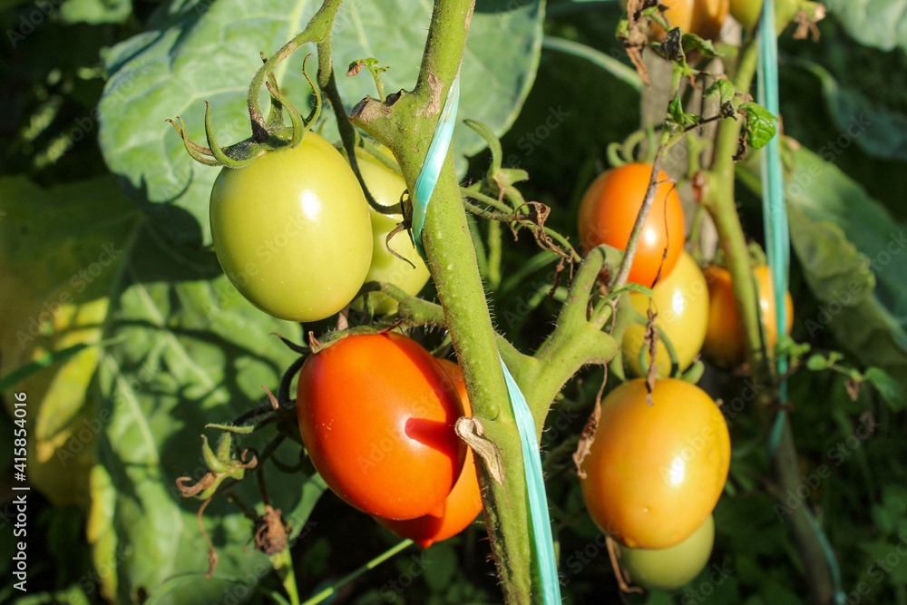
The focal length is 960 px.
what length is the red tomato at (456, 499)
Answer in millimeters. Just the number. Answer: 61
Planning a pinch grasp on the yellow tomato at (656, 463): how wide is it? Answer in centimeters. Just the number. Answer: 5.3
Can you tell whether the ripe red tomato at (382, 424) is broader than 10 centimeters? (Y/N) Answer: N
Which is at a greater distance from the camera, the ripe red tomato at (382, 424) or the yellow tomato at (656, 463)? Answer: yellow tomato
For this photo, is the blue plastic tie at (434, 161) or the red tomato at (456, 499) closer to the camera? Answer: blue plastic tie
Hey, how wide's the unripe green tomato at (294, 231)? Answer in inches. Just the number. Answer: 2.1
